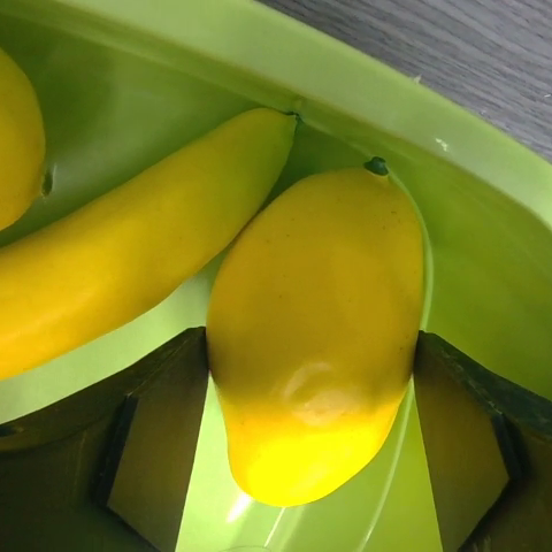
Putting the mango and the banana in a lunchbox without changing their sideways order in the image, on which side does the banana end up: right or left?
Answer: left
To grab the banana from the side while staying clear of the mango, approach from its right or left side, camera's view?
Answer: left
